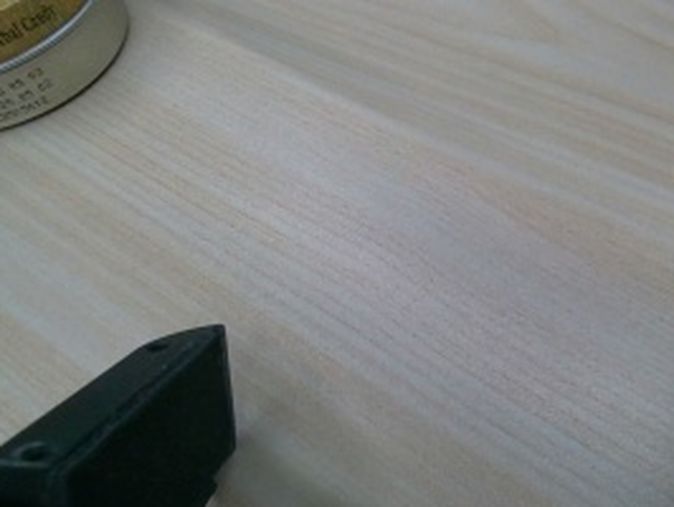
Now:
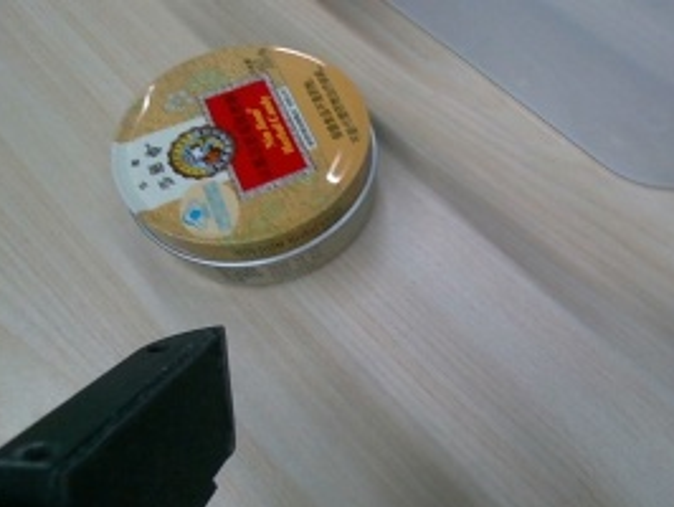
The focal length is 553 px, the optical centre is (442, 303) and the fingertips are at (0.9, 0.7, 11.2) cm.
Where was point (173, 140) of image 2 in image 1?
out of view
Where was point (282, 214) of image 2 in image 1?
out of view
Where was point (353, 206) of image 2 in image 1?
[76, 15]
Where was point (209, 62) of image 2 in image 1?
out of view
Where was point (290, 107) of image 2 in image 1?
out of view
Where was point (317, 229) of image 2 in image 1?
[22, 34]
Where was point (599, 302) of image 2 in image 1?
[392, 89]
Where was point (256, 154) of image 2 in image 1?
out of view
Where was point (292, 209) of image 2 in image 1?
out of view
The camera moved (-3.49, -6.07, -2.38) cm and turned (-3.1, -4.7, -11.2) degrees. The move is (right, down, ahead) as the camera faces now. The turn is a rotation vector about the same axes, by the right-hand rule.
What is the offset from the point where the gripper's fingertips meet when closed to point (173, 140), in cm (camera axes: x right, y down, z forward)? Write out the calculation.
Match in image 1: out of view, so can't triangulate
Estimated depth ≈ 15.1 cm
Right of the camera = (x - centre x) * depth / focal length = (173 - 442) * 15.1 / 553 = -7.3 cm
Down from the camera = (y - centre y) * depth / focal length = (140 - 303) * 15.1 / 553 = -4.5 cm
From the fingertips = (right, down, depth) - fingertips = (-7.3, -4.5, 15.1) - (0.9, 0.7, 11.2) = (-8.2, -5.2, 3.9) cm
Between the fingers? no
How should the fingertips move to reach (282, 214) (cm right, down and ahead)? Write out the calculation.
Match in image 1: out of view, so can't triangulate
Estimated depth ≈ 14.1 cm
Right of the camera = (x - centre x) * depth / focal length = (282 - 442) * 14.1 / 553 = -4.1 cm
Down from the camera = (y - centre y) * depth / focal length = (214 - 303) * 14.1 / 553 = -2.3 cm
From the fingertips = (right, down, depth) - fingertips = (-4.1, -2.3, 14.1) - (0.9, 0.7, 11.2) = (-5.0, -3.0, 2.9) cm
Between the fingers? no
